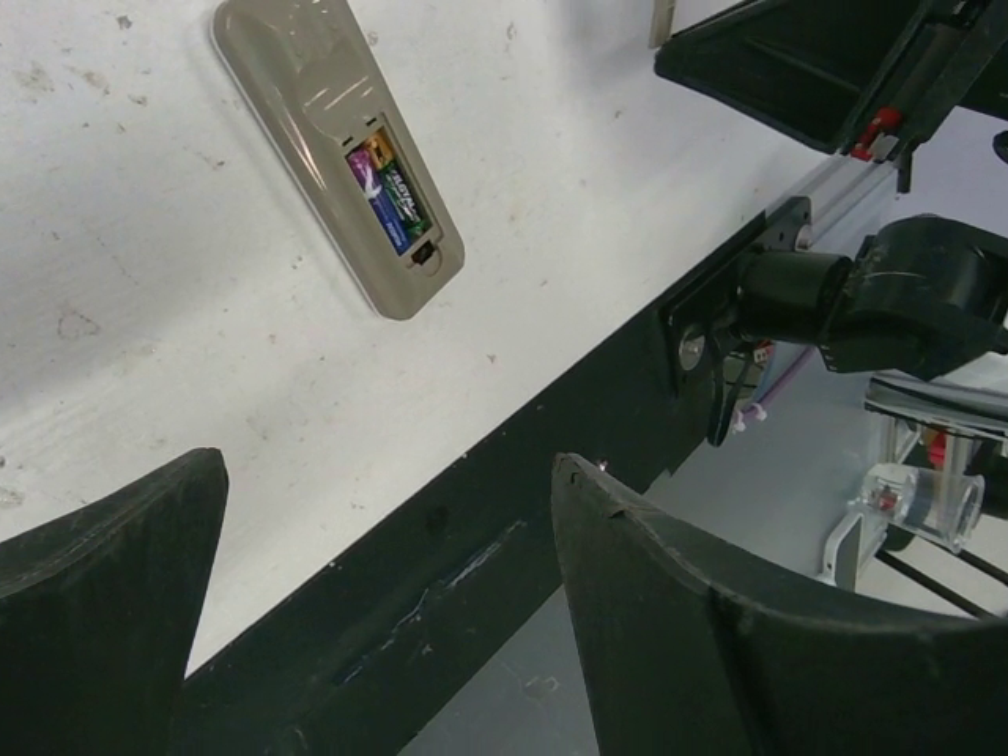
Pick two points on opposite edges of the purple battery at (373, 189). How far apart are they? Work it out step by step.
Physical span ≈ 4.3 cm
Endpoints: (354, 152), (406, 251)
Span in the image = √((406 − 354)² + (251 − 152)²) = 112 px
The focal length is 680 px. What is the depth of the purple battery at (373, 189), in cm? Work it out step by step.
Depth = focal length × physical span / span in the image = 680 × 4.3 / 112 = 26.1 cm
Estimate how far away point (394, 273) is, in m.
0.270
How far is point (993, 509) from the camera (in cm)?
120.5
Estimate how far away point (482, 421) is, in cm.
35.1
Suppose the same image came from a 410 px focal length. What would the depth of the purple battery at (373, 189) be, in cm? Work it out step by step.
Depth = focal length × physical span / span in the image = 410 × 4.3 / 112 = 15.7 cm
